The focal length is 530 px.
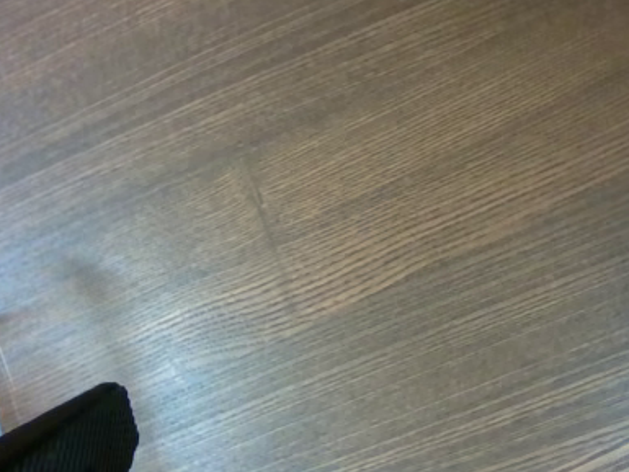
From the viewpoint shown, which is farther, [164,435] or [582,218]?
[164,435]

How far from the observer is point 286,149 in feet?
1.002

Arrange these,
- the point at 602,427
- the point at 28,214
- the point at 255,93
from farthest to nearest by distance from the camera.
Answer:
the point at 28,214 → the point at 255,93 → the point at 602,427

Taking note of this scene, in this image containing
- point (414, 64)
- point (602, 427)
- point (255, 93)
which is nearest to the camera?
point (602, 427)

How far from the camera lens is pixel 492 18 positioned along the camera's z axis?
0.285 m

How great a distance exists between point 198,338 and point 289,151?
11.6 centimetres

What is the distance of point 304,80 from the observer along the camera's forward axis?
1.009ft

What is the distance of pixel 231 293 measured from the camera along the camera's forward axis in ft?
0.994

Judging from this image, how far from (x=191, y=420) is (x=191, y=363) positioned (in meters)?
0.030

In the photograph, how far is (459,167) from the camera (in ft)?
0.918

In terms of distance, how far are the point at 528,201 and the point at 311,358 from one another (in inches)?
5.62

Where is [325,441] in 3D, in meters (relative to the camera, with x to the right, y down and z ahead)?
(0.007, 0.107, 0.281)

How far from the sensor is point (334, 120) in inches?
11.83

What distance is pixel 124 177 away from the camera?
328 millimetres

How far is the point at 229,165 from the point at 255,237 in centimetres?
4.5

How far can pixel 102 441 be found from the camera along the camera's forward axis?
0.300ft

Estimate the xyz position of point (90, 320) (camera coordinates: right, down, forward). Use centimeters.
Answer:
(-12.5, 4.8, 32.2)

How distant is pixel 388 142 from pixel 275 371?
138 millimetres

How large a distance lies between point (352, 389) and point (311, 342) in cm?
3.3

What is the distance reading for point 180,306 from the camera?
1.015 feet

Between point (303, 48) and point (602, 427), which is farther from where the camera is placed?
point (303, 48)

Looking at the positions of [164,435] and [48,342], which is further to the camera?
[48,342]

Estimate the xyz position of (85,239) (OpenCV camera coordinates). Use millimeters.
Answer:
(-131, 1, 329)
